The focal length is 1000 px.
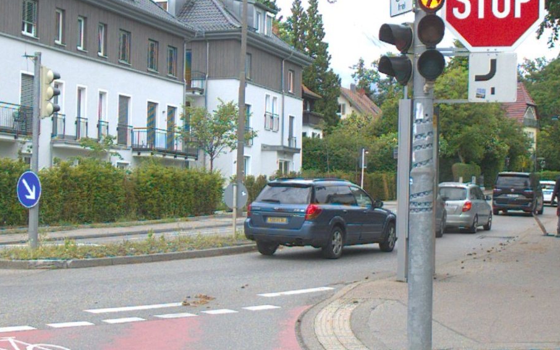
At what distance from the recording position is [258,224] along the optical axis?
62.8 feet

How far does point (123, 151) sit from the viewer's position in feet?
157

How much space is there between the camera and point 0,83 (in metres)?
38.7

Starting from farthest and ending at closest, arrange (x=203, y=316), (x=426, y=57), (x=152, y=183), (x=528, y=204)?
1. (x=528, y=204)
2. (x=152, y=183)
3. (x=203, y=316)
4. (x=426, y=57)

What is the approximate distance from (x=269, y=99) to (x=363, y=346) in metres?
55.1

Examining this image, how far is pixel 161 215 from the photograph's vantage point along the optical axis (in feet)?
121

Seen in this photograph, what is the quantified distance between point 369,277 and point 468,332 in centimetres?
582

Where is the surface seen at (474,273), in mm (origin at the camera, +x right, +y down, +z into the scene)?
(3119, 1498, 16125)

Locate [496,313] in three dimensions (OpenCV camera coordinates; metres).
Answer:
(2.53, 1.54, 11.71)

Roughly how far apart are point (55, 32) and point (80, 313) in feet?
108

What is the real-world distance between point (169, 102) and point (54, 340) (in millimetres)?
43191

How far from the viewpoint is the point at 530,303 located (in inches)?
494

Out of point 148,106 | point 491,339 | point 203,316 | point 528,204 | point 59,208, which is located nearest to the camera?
point 491,339

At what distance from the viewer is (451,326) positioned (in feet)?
35.5

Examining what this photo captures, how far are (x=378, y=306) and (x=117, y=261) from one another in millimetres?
6594

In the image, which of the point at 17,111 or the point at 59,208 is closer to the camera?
the point at 59,208

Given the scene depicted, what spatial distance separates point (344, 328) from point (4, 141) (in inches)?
1210

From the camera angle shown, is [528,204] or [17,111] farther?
[528,204]

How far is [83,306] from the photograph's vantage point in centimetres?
1196

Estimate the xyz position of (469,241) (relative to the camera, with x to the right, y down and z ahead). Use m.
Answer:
(4.91, 1.64, 25.99)

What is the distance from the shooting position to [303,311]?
12.2m

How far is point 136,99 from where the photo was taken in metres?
49.0

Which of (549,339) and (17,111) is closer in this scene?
(549,339)
